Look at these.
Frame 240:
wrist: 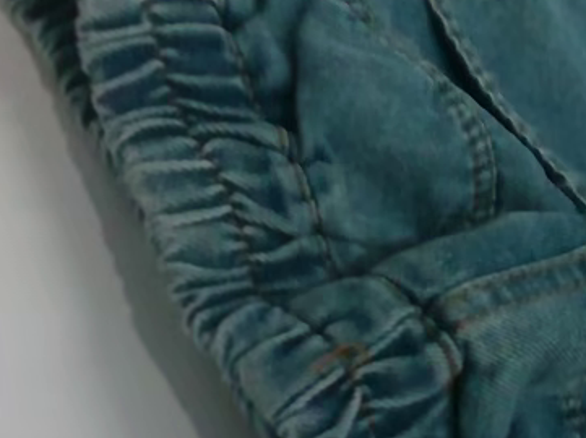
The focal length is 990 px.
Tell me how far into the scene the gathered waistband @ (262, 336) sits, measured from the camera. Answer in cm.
20.6 cm
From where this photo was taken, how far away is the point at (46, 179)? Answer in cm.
22.6 cm
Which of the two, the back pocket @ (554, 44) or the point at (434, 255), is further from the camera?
The back pocket @ (554, 44)
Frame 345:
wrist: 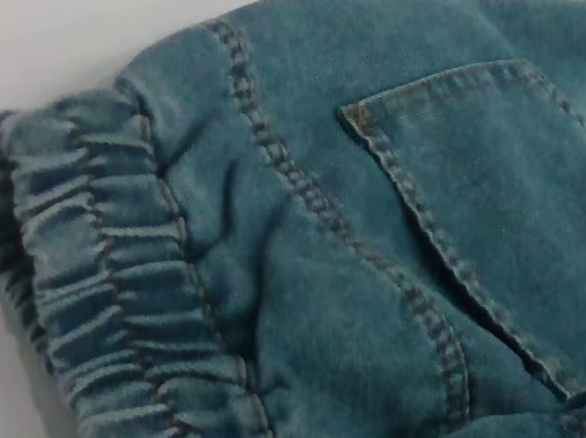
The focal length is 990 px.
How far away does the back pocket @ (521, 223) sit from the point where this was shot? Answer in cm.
33.4 cm
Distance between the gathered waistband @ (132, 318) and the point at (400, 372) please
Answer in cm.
7.2 cm
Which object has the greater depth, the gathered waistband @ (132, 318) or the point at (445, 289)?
The point at (445, 289)
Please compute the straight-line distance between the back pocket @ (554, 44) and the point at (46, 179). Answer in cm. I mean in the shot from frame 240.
18.7 cm
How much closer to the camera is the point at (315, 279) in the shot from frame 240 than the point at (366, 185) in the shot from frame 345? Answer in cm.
8.9 cm
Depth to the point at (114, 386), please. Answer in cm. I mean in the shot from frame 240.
21.1 cm
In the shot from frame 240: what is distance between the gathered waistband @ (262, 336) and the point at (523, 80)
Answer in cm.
15.6 cm
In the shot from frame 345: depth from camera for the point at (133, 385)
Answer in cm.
22.3 cm
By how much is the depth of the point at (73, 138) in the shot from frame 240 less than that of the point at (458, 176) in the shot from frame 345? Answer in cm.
9.9 cm
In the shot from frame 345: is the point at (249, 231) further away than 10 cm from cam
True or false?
True
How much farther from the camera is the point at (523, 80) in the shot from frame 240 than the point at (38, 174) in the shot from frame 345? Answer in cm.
9.4 cm
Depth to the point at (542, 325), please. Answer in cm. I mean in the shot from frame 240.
23.0 cm
